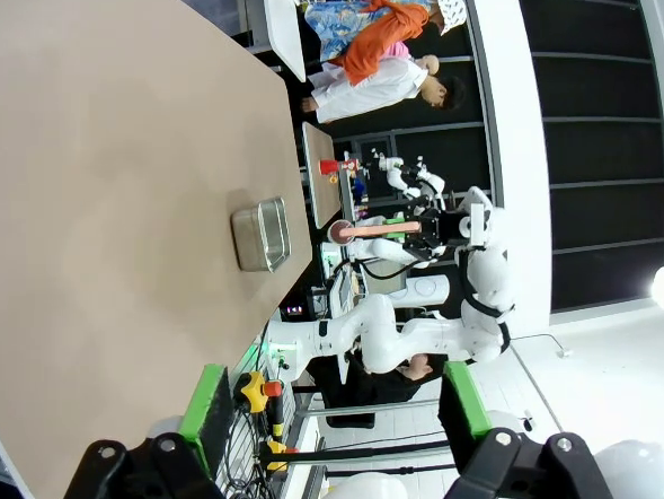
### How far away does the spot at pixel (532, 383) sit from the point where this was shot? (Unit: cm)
374.3 cm

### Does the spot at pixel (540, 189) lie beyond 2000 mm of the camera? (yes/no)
yes

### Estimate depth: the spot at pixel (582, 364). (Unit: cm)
387.8 cm

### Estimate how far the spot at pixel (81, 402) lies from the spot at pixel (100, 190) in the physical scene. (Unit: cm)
19.8 cm

